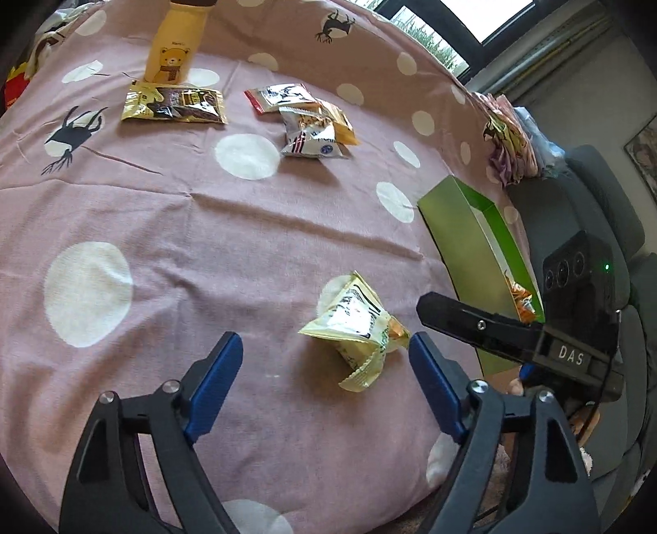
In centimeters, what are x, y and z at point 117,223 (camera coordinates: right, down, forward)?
(-14.9, -3.2, 12.8)

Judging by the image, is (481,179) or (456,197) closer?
(456,197)

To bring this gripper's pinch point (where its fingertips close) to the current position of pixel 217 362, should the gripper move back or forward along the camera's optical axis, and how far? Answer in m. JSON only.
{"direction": "back", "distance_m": 0.048}

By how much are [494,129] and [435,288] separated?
0.729 m

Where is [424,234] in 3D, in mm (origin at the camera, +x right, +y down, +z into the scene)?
(131, -48, 330)

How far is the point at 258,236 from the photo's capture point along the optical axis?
0.627 feet

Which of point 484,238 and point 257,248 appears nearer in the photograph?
point 257,248

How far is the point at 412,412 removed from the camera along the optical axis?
186mm

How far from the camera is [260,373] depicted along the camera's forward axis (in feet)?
0.471

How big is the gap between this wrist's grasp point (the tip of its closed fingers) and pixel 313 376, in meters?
0.050

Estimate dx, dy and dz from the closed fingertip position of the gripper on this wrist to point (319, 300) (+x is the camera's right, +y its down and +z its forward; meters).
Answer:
(-0.008, -0.010, 0.063)

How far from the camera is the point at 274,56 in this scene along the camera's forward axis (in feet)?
1.198

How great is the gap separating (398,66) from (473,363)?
2.074 ft

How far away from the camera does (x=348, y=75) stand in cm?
43.7

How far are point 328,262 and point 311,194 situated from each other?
77 mm

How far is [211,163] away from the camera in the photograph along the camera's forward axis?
198mm

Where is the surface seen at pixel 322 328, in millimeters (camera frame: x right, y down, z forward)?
(-4, 35, 148)

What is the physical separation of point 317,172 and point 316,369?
20.6 cm

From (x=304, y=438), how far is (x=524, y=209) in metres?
1.001

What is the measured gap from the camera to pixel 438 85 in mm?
498

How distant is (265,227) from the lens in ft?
0.652

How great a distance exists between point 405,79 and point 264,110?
16.89 inches

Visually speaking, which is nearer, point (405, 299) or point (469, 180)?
point (405, 299)

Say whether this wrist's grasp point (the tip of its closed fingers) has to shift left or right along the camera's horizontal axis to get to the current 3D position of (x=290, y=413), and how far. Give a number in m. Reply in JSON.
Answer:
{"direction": "left", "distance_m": 0.025}

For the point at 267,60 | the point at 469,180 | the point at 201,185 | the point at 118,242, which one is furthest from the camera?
the point at 469,180

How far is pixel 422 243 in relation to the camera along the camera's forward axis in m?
0.316

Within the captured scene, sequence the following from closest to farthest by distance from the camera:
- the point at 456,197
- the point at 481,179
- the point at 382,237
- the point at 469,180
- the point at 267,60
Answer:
the point at 382,237, the point at 456,197, the point at 267,60, the point at 469,180, the point at 481,179
